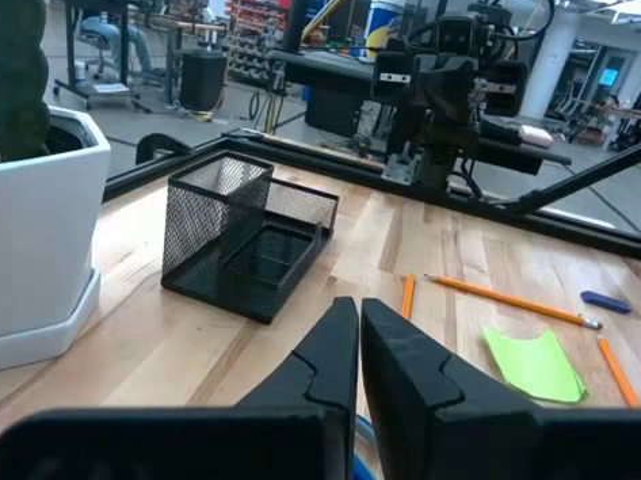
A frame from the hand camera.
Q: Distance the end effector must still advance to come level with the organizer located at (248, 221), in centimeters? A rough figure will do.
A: 32 cm
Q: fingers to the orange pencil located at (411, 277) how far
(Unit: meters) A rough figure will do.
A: 0.37 m
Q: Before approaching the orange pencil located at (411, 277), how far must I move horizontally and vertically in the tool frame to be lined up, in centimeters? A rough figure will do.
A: 9 cm right, 14 cm down
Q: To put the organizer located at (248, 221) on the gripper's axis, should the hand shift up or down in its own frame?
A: down
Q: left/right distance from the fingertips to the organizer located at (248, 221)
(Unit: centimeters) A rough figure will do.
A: 8 cm left
